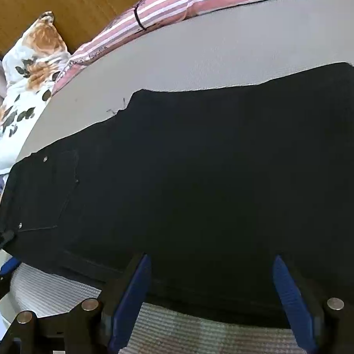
Work out how far the floral pillow at (22, 93) is from the camera's viewpoint. I need it in inches. A rough figure will do. Answer: About 30 inches.
Pixel (26, 166) or pixel (293, 169), which one's closer? Answer: Pixel (293, 169).
Which one's further back, pixel (346, 229) or pixel (260, 176)? Answer: Pixel (260, 176).
Please tell me the depth of pixel (19, 281) as seen from the camera. I need it in inches. A rough figure will do. Answer: About 11 inches.
So which is further, pixel (125, 279) or pixel (291, 54)? Answer: Pixel (291, 54).
